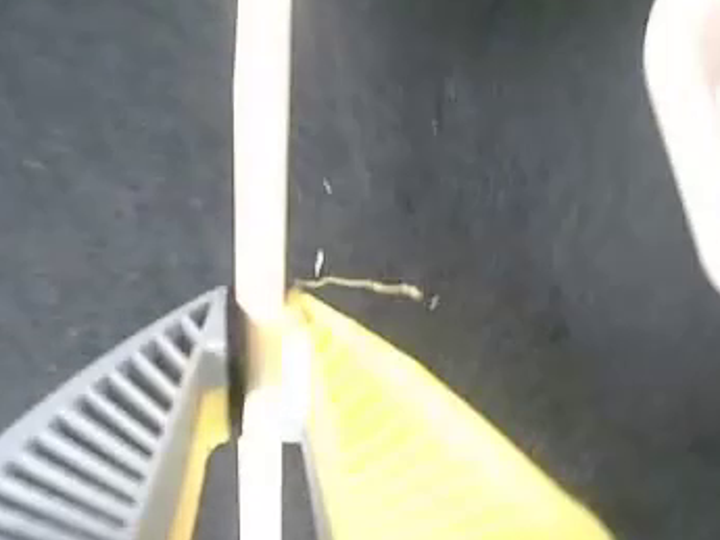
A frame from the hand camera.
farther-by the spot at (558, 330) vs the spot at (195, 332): 0.07 metres.
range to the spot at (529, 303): 0.19 metres.
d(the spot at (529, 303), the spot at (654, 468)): 0.05 metres.
